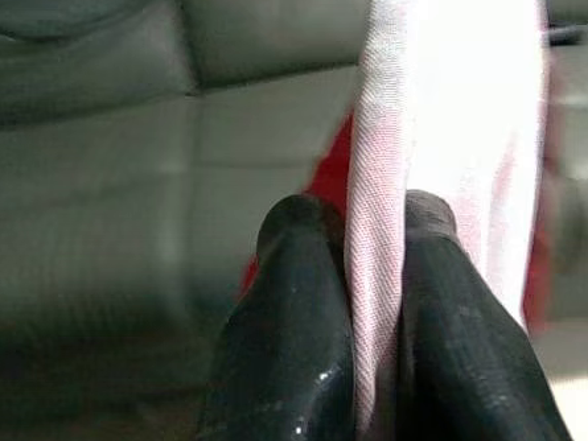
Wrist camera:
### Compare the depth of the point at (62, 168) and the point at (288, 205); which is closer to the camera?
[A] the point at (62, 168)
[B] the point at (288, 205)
B

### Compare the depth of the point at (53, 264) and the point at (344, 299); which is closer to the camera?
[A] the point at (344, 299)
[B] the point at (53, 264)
A

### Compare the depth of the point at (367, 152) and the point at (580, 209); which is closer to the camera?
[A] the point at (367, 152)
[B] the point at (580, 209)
A

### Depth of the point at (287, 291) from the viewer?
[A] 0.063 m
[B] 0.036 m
A

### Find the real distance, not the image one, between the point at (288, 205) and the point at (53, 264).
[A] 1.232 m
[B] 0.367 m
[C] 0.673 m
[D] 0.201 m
C

